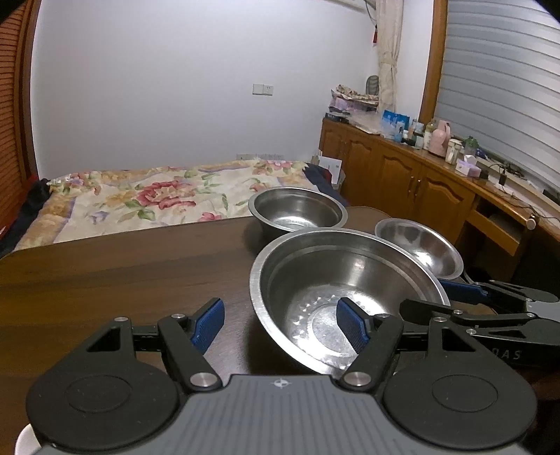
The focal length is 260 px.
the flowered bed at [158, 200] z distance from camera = 36.6 inches
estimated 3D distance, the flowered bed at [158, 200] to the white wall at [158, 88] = 45.1 inches
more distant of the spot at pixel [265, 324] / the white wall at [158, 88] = the white wall at [158, 88]
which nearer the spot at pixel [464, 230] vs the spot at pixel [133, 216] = the spot at pixel [133, 216]
